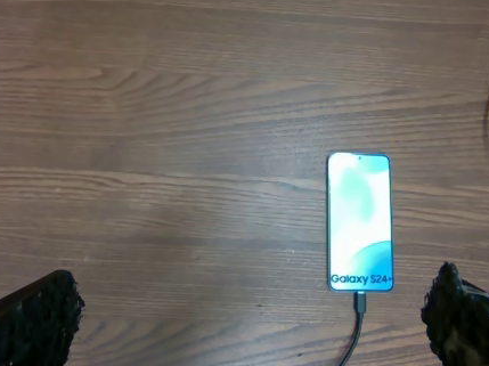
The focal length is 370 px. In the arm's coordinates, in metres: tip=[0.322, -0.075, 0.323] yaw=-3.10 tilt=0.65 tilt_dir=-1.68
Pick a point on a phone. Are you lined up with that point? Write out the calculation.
Phone: at (358, 171)
Where the gripper would land if lowered vertically: (225, 244)
Offset right in the picture ≈ 0.156 m
Offset up in the picture ≈ 0.087 m
Picture right, in the arm's axes = (cos(yaw), sin(yaw)) = (cos(-3.10), sin(-3.10)) = (-0.999, -0.042)
Picture up, in the arm's axes = (-sin(yaw), cos(yaw)) = (0.042, -0.999)
Move = offset right × picture right + offset up × picture up = 0.156 × (-0.999, -0.042) + 0.087 × (0.042, -0.999) = (-0.152, -0.093) m
Target = tip + move = (0.322, -0.075) + (-0.152, -0.093) = (0.170, -0.168) m
Length of the move = √((-0.152)² + (-0.093)²) = 0.178 m
Lined up (within 0.02 m)? 0.178 ≥ 0.02, so no
